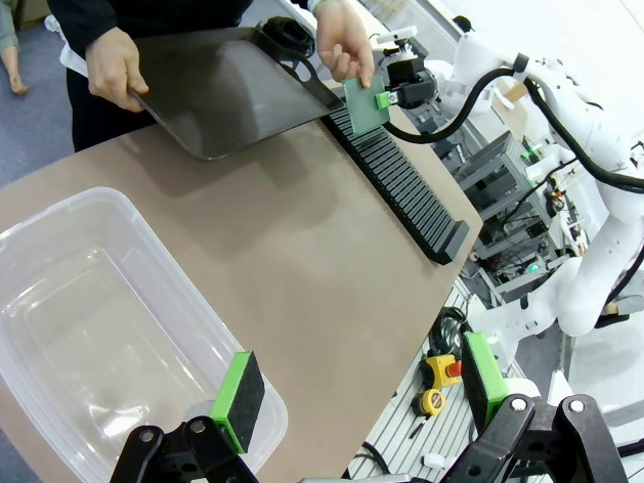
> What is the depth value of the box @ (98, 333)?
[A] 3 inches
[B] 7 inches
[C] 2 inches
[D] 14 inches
D
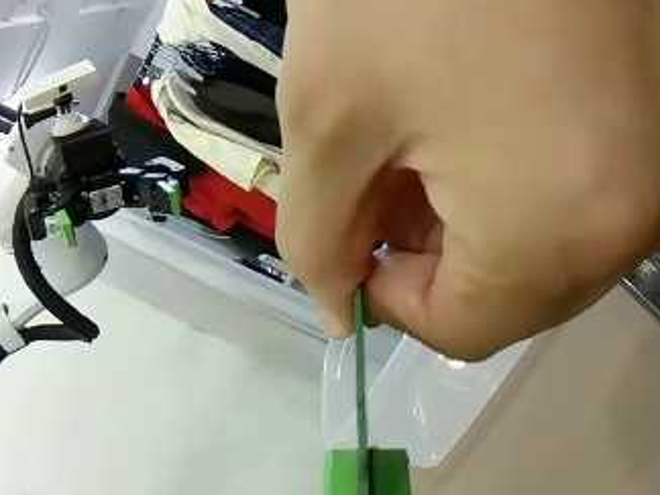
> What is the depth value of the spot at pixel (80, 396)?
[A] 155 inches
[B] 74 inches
B
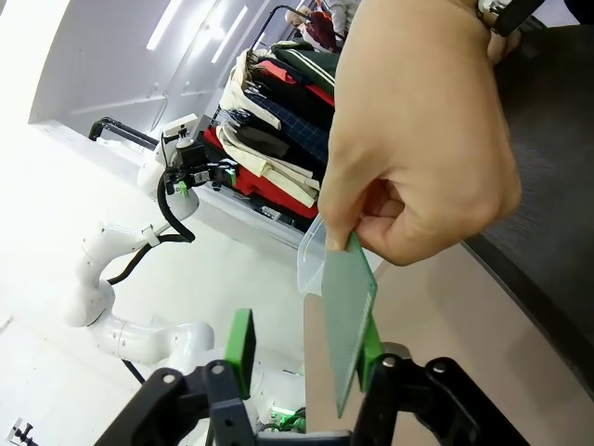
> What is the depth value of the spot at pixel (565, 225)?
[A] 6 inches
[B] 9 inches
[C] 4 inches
B
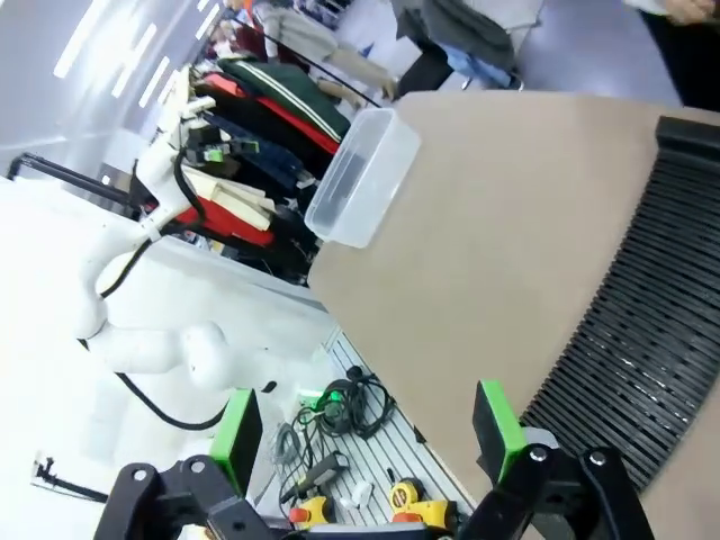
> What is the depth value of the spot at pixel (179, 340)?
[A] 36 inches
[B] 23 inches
A
